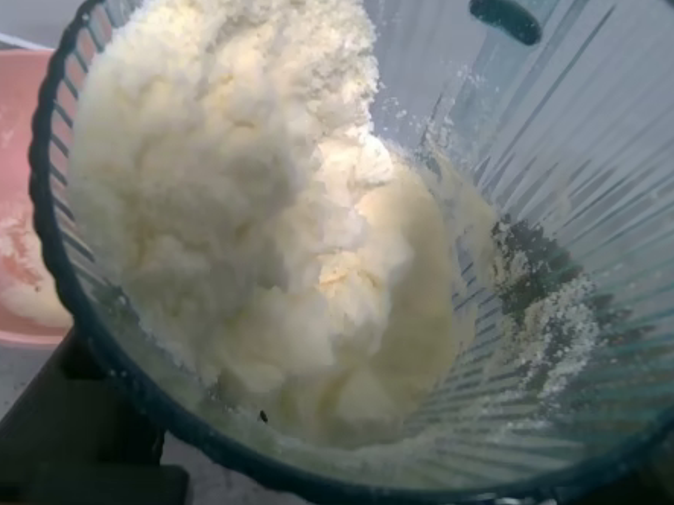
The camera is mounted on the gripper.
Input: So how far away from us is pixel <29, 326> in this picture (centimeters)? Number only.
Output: 21.9
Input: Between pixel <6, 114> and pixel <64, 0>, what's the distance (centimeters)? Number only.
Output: 9.1
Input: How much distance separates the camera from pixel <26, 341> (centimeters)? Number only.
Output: 17.1
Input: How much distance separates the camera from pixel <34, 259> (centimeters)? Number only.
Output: 24.6
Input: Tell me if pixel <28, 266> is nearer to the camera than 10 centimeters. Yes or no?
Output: no
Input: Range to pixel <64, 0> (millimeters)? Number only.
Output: 281
